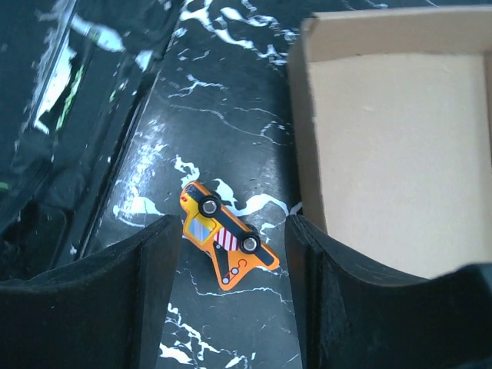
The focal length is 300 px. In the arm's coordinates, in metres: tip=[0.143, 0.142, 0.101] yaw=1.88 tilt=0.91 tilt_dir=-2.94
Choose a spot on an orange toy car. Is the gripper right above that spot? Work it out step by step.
Orange toy car: at (227, 235)
Going straight down, the gripper lands at: (220, 213)
Offset right in the picture: about 0.007 m
Offset up in the picture: about -0.016 m
Picture right, in the arm's axes = (cos(yaw), sin(yaw)) = (cos(1.88), sin(1.88)) = (-0.304, 0.953)
Picture up, in the arm's axes = (-sin(yaw), cos(yaw)) = (-0.953, -0.304)
Move = offset right * picture right + offset up * picture up = 0.007 * (-0.304, 0.953) + (-0.016) * (-0.953, -0.304) = (0.013, 0.012) m
Target = tip + move = (0.143, 0.142) + (0.013, 0.012) = (0.156, 0.154) m
Length of the move = sqrt(0.013^2 + 0.012^2) = 0.018 m
Lined up (within 0.02 m)? 0.018 < 0.02, so yes
